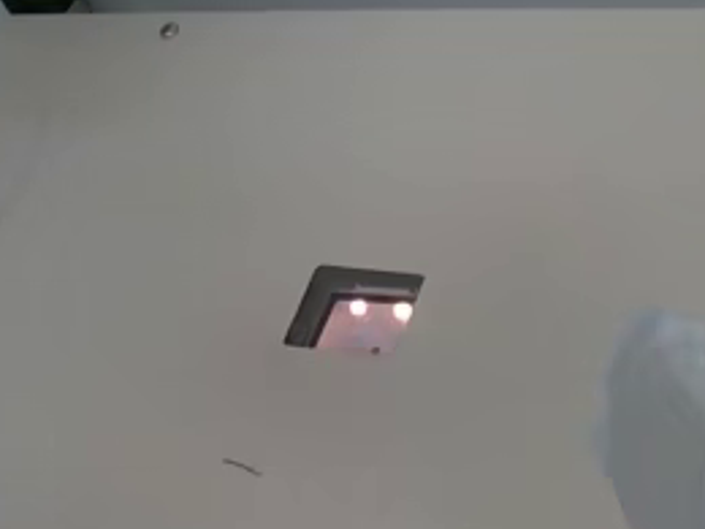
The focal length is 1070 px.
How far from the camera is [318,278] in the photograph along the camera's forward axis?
557 millimetres

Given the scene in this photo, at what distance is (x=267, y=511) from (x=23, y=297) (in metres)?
0.228

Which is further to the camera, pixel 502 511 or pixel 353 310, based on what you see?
pixel 353 310

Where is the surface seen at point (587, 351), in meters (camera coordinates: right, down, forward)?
(0.106, 0.040, 0.478)

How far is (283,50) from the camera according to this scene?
68.6 cm

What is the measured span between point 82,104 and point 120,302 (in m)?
0.187

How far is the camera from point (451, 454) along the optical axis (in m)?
0.467

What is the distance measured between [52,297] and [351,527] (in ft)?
0.816

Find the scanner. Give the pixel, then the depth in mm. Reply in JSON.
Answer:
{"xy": [370, 318], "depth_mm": 529}

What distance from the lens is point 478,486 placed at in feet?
1.484

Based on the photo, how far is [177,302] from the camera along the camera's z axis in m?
0.578

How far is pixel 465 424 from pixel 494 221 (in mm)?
117

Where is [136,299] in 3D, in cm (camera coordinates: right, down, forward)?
(-11.9, 2.0, 58.9)

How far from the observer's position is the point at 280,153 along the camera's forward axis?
626mm

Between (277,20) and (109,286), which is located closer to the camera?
(109,286)

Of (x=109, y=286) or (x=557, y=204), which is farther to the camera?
(x=109, y=286)

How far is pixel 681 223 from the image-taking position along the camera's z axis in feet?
1.653

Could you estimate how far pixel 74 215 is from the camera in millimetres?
651
